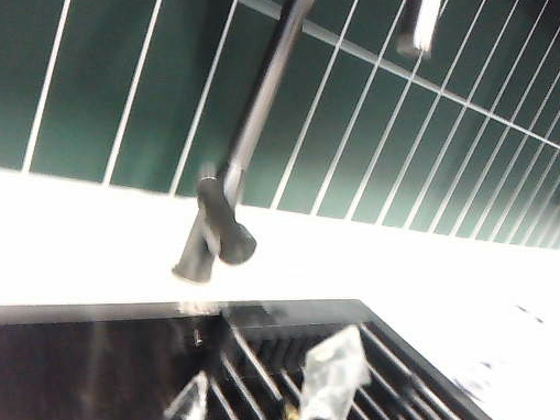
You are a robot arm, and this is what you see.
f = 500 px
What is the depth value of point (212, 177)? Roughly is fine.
Somewhere near 0.43 m.
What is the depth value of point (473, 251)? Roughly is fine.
Somewhere near 1.02 m.
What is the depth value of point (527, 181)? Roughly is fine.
Somewhere near 1.03 m.
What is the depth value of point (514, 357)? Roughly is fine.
Somewhere near 0.69 m.
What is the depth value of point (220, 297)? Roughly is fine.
Somewhere near 0.55 m.
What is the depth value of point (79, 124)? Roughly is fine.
Somewhere near 0.50 m.
